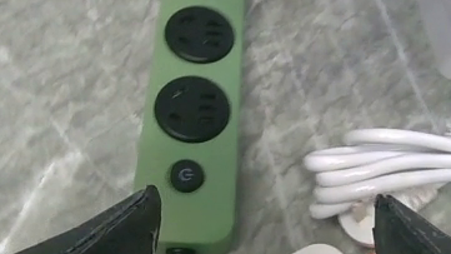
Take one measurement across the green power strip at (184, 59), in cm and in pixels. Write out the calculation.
Real size ≈ 4.5 cm
Endpoints: (152, 58), (241, 62)
Apparent size = sqrt((241 - 152)^2 + (62 - 58)^2) = 89 px
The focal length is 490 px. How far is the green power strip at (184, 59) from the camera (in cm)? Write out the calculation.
Distance = focal length * real size / apparent size = 490 * 4.5 / 89 = 24.8 cm
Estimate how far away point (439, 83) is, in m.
0.310
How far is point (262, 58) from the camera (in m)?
0.294
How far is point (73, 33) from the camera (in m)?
0.278
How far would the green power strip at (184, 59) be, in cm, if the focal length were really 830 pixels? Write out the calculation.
Distance = focal length * real size / apparent size = 830 * 4.5 / 89 = 42.0 cm
